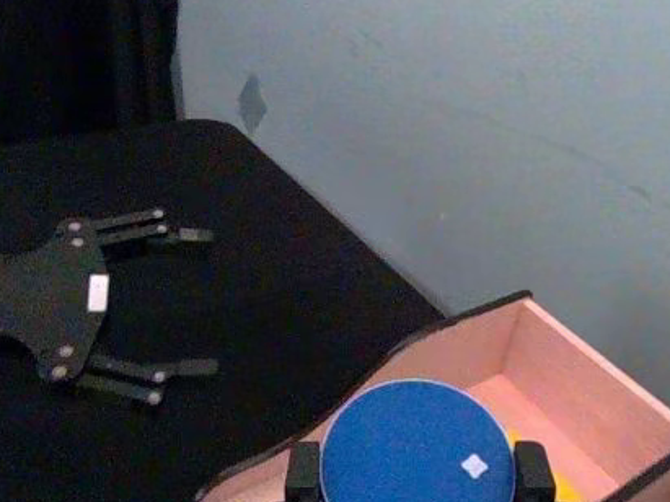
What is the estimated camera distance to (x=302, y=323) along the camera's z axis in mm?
517

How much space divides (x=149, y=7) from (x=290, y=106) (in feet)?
0.97

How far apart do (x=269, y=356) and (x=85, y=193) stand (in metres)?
0.29

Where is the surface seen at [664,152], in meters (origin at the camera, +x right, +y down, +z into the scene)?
(0.182, -0.055, 0.341)

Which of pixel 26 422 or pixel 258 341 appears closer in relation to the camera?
pixel 26 422

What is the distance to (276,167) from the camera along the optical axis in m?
0.73

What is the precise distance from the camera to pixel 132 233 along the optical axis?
0.34 meters

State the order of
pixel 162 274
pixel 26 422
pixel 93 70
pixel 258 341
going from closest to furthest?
pixel 26 422 → pixel 258 341 → pixel 162 274 → pixel 93 70

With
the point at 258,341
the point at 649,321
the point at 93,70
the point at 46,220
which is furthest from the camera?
the point at 93,70

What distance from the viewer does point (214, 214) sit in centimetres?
64.1

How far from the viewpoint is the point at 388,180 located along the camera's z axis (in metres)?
0.57

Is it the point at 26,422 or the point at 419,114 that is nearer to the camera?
the point at 26,422

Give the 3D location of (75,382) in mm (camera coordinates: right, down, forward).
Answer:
(-115, 59, 293)

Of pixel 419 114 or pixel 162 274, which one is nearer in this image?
pixel 419 114

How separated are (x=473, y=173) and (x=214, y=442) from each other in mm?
263

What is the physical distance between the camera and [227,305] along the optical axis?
20.77 inches

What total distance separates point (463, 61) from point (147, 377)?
1.004ft

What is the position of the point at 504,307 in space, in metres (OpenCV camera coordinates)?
(0.088, 0.029, 0.327)

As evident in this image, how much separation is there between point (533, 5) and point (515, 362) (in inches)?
8.66

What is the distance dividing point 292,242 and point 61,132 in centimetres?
46.0

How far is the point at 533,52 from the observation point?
0.40 m

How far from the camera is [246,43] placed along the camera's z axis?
2.424 ft

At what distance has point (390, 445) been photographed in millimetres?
154
